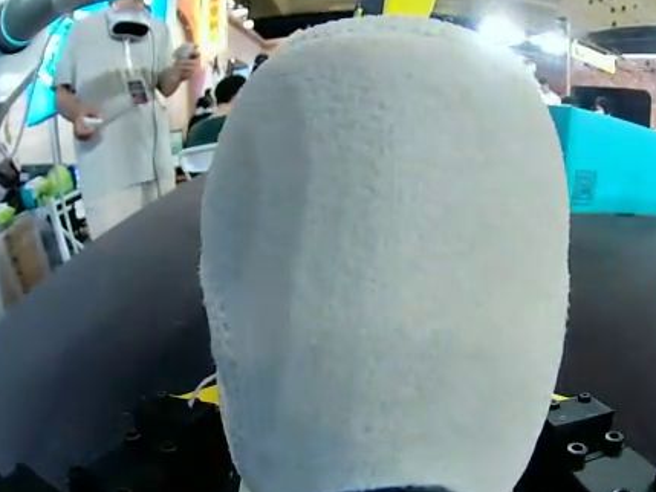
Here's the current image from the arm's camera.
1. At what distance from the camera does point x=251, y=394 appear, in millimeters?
It's about 48 millimeters away.
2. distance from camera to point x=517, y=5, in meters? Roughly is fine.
Maybe 3.63 meters.
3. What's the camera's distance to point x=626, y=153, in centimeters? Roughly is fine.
Maybe 28 centimeters.
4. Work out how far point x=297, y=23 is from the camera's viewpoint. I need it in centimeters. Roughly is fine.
Looks like 498 centimeters.
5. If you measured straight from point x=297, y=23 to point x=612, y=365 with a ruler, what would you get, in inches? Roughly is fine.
My estimate is 256 inches.
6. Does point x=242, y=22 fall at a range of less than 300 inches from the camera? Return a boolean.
true
